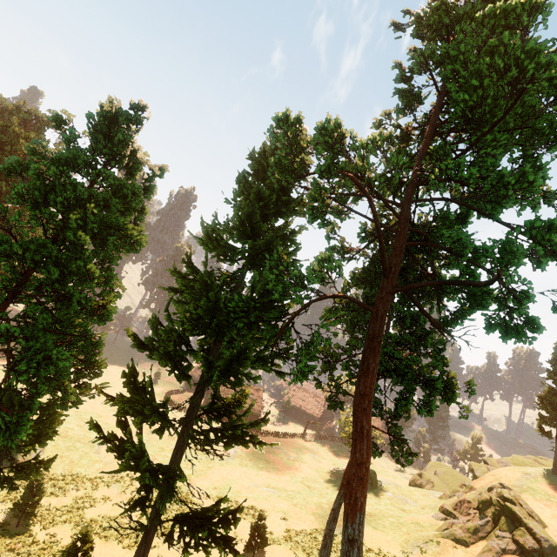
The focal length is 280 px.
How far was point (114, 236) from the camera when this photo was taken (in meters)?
11.7

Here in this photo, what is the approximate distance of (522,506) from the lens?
2655cm

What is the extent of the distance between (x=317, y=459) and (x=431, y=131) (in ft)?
179

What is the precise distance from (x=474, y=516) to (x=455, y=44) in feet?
141

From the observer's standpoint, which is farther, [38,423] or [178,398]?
[178,398]

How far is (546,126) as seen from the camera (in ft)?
43.2

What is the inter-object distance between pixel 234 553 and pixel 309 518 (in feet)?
71.8

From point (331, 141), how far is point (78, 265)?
11419 mm

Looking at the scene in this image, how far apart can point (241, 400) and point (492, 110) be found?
885 inches

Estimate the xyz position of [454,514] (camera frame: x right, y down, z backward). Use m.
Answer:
(19.60, 26.28, -30.97)

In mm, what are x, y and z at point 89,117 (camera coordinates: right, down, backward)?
(-7540, -6431, -11094)

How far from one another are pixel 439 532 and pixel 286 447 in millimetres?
28991

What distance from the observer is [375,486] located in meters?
42.2

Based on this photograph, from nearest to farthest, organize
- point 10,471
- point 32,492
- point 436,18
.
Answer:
point 436,18 → point 10,471 → point 32,492

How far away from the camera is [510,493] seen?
92.0 ft

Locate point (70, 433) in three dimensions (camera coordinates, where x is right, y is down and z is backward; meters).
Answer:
(-25.95, 19.42, -34.81)

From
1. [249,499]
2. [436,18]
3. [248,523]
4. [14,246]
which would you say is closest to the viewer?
[14,246]

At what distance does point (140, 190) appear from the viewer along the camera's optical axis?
1224cm

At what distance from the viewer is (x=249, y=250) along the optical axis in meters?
17.8

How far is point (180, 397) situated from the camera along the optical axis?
211 feet

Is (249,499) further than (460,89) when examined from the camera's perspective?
Yes

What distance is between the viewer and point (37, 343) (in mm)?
10578

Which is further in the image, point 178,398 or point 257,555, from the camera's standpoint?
point 178,398
